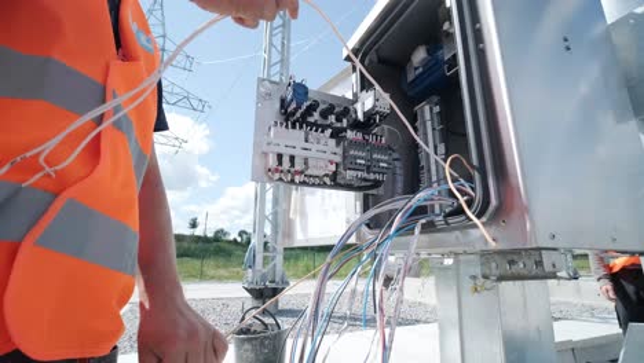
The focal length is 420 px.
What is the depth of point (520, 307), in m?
1.016
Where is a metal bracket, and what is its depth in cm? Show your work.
Position in the image: (527, 266)
Opposite edges: (480, 266), (573, 266)
Apparent span = 573 − 480 = 93 px
Actual span ≈ 20.0 cm
Depth = focal length × actual span / apparent span = 420 × 20.0 / 93 = 90.3 cm
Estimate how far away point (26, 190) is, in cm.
53.1
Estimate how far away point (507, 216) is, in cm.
88.9
